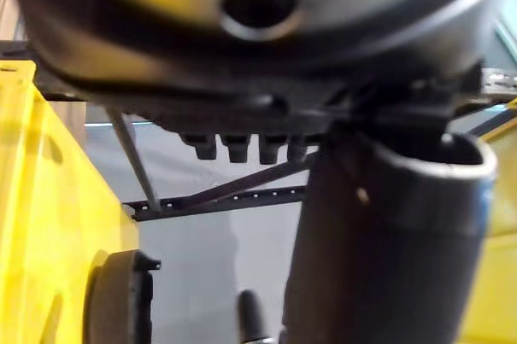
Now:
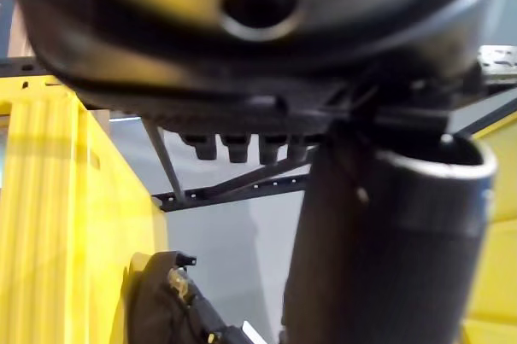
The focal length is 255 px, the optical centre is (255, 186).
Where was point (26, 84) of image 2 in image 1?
out of view
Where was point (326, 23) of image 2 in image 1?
on the gripper
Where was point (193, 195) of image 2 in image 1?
[169, 205]
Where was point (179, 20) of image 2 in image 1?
on the gripper
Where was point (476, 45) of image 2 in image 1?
on the gripper
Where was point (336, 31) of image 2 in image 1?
on the gripper
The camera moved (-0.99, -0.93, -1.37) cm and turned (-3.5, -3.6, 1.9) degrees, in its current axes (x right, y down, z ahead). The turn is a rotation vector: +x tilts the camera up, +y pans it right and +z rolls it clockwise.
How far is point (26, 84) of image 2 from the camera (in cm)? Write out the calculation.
Match in image 1: out of view, so can't triangulate
Depth ≈ 20.8 cm
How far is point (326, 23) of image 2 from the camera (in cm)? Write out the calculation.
Match in image 1: it moves with the camera, so can't triangulate
Depth ≈ 4.1 cm
